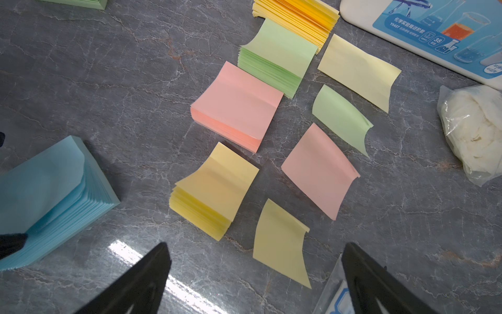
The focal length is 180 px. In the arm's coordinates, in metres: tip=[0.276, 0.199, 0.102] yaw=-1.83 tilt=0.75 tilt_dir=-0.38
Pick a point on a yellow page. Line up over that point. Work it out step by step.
Yellow page: at (281, 231)
Spot straight below the gripper: (246, 230)
Gap right in the picture ≈ 0.036 m
Gap up in the picture ≈ -0.001 m
Picture right, in the arm's axes = (cos(yaw), sin(yaw)) = (cos(-1.83), sin(-1.83)) = (-0.256, -0.967)
Picture up, in the arm's axes = (-sin(yaw), cos(yaw)) = (0.967, -0.256)
Move = gap right × picture right + gap up × picture up = 0.036 × (-0.256, -0.967) + (-0.001) × (0.967, -0.256) = (-0.010, -0.035) m
Goal = tip + move = (0.276, 0.199) + (-0.010, -0.035) = (0.266, 0.164) m
Length of the move = √((-0.010)² + (-0.035)²) = 0.036 m
Lined up already (within 0.02 m)? 0.036 ≥ 0.02, so no
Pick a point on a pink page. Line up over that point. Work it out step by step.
Pink page: at (318, 167)
Spot straight below the gripper: (246, 230)
Gap right in the picture ≈ 0.078 m
Gap up in the picture ≈ 0.062 m
Picture right, in the arm's axes = (cos(yaw), sin(yaw)) = (cos(-1.83), sin(-1.83)) = (-0.256, -0.967)
Picture up, in the arm's axes = (-sin(yaw), cos(yaw)) = (0.967, -0.256)
Move = gap right × picture right + gap up × picture up = 0.078 × (-0.256, -0.967) + 0.062 × (0.967, -0.256) = (0.040, -0.091) m
Goal = tip + move = (0.276, 0.199) + (0.040, -0.091) = (0.316, 0.108) m
Length of the move = √(0.040² + (-0.091)²) = 0.099 m
Lined up already (within 0.02 m)? 0.099 ≥ 0.02, so no
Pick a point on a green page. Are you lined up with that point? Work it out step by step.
Green page: at (333, 110)
Spot straight below the gripper: (246, 230)
Gap right in the picture ≈ 0.105 m
Gap up in the picture ≈ 0.130 m
Picture right, in the arm's axes = (cos(yaw), sin(yaw)) = (cos(-1.83), sin(-1.83)) = (-0.256, -0.967)
Picture up, in the arm's axes = (-sin(yaw), cos(yaw)) = (0.967, -0.256)
Move = gap right × picture right + gap up × picture up = 0.105 × (-0.256, -0.967) + 0.130 × (0.967, -0.256) = (0.099, -0.135) m
Goal = tip + move = (0.276, 0.199) + (0.099, -0.135) = (0.375, 0.064) m
Length of the move = √(0.099² + (-0.135)²) = 0.167 m
Lined up (within 0.02 m)? 0.167 ≥ 0.02, so no
